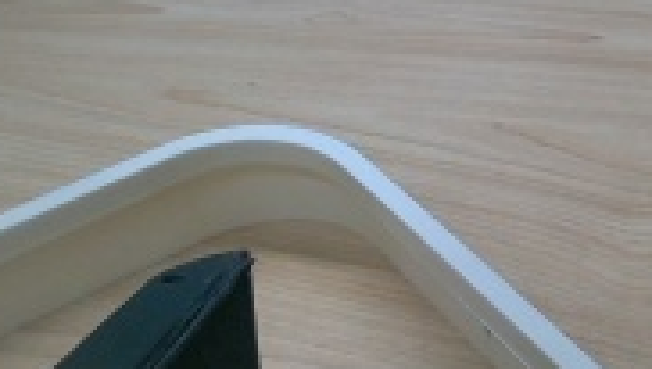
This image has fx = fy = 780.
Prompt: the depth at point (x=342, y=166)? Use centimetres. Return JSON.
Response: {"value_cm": 19.2}

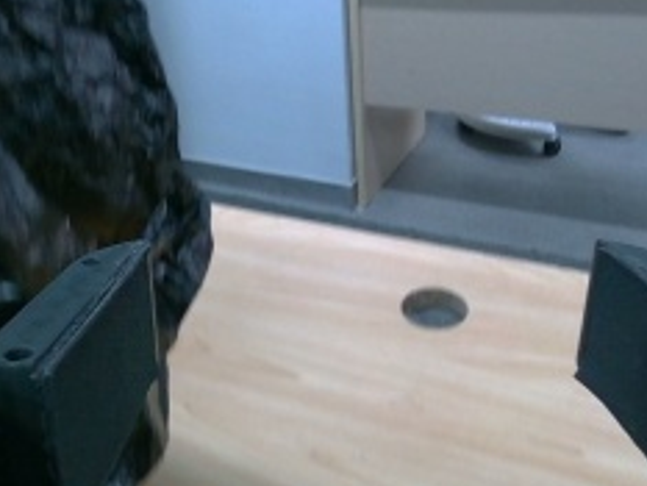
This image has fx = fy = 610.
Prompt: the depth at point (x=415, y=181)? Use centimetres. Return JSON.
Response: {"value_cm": 190.1}

